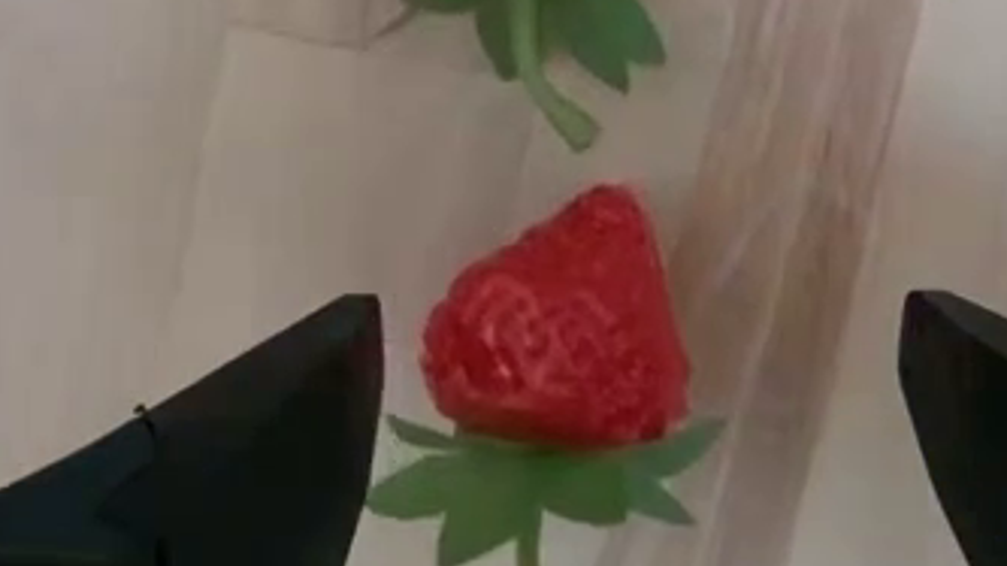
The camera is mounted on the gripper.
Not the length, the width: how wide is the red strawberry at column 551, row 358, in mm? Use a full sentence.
The breadth of the red strawberry at column 551, row 358 is about 30 millimeters.
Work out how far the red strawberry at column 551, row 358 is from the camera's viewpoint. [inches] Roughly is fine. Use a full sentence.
The red strawberry at column 551, row 358 lies at roughly 4 inches from the camera.
